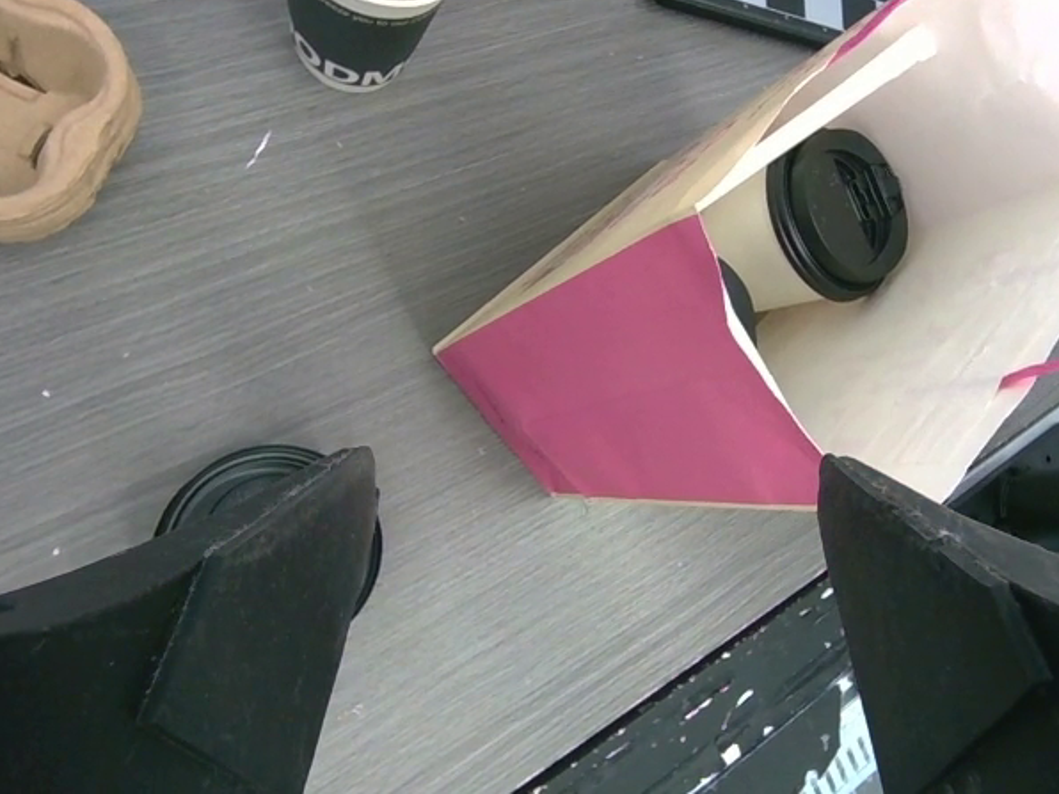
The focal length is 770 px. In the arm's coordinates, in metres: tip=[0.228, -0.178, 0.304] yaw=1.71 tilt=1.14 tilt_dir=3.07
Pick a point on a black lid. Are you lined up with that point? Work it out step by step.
Black lid: at (830, 185)
Where the gripper would land, going straight down: (374, 515)
Error right in the image: about 0.180 m
Error up in the image: about 0.155 m
Image right, in the arm's axes = (cos(yaw), sin(yaw)) = (cos(1.71), sin(1.71)) = (-0.139, 0.990)
Image up, in the arm's axes = (-sin(yaw), cos(yaw)) = (-0.990, -0.139)
Move = error right * image right + error up * image up = 0.180 * (-0.139, 0.990) + 0.155 * (-0.990, -0.139) = (-0.178, 0.157) m
New position = tip + move = (0.228, -0.178) + (-0.178, 0.157) = (0.050, -0.021) m
Distance to move = sqrt((-0.178)^2 + 0.157^2) = 0.237 m
Lined up (within 0.02 m)? 0.237 >= 0.02, so no
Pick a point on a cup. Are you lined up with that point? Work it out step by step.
Cup: at (804, 226)
Where the gripper would land, going straight down: (374, 515)
Error right in the image: about 0.163 m
Error up in the image: about 0.132 m
Image right, in the arm's axes = (cos(yaw), sin(yaw)) = (cos(1.71), sin(1.71)) = (-0.139, 0.990)
Image up, in the arm's axes = (-sin(yaw), cos(yaw)) = (-0.990, -0.139)
Move = error right * image right + error up * image up = 0.163 * (-0.139, 0.990) + 0.132 * (-0.990, -0.139) = (-0.153, 0.143) m
New position = tip + move = (0.228, -0.178) + (-0.153, 0.143) = (0.075, -0.035) m
Distance to move = sqrt((-0.153)^2 + 0.143^2) = 0.209 m
Lined up (within 0.02 m)? 0.209 >= 0.02, so no
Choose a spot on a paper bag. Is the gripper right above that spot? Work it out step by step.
Paper bag: at (987, 79)
Where the gripper would land, going straight down: (374, 515)
Error right in the image: about 0.210 m
Error up in the image: about 0.181 m
Image right, in the arm's axes = (cos(yaw), sin(yaw)) = (cos(1.71), sin(1.71)) = (-0.139, 0.990)
Image up, in the arm's axes = (-sin(yaw), cos(yaw)) = (-0.990, -0.139)
Move = error right * image right + error up * image up = 0.210 * (-0.139, 0.990) + 0.181 * (-0.990, -0.139) = (-0.208, 0.183) m
New position = tip + move = (0.228, -0.178) + (-0.208, 0.183) = (0.020, 0.005) m
Distance to move = sqrt((-0.208)^2 + 0.183^2) = 0.277 m
Lined up (within 0.02 m)? 0.277 >= 0.02, so no
